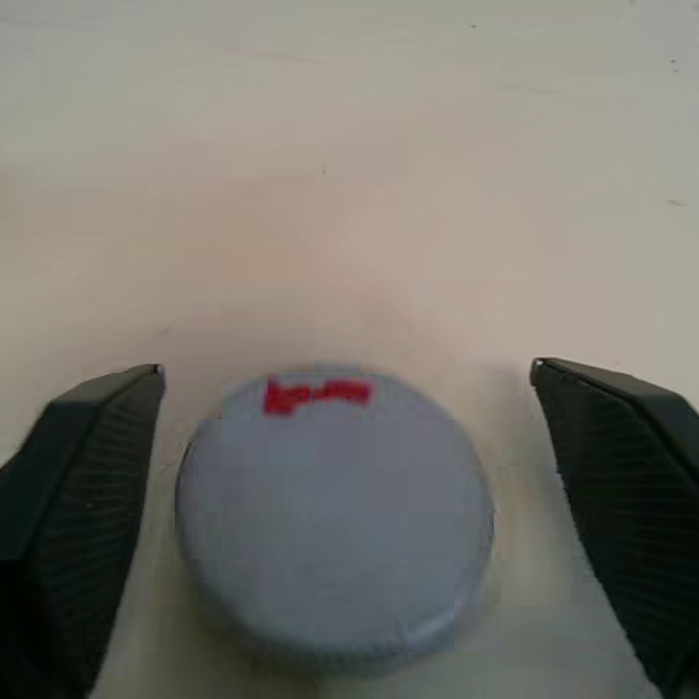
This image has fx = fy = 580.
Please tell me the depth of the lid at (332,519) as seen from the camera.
approximately 7.4 centimeters

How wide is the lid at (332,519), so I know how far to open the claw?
approximately 4.2 centimeters

